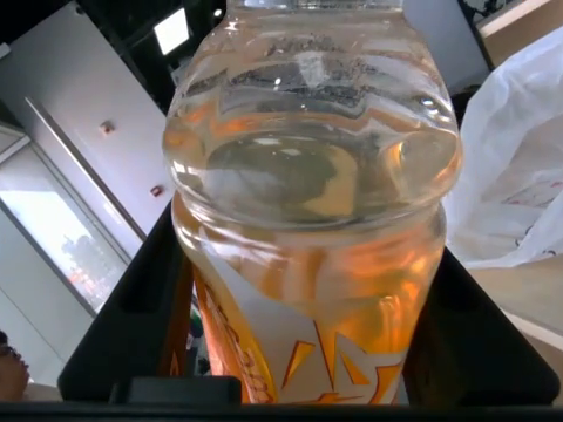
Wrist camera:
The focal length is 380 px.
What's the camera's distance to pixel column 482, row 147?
About 54.1 centimeters
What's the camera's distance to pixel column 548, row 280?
About 34.6 centimeters
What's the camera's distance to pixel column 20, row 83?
About 302.5 centimeters
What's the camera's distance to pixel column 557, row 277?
About 34.2 centimeters
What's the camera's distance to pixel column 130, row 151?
About 319.9 centimeters
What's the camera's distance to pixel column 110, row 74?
About 312.1 centimeters
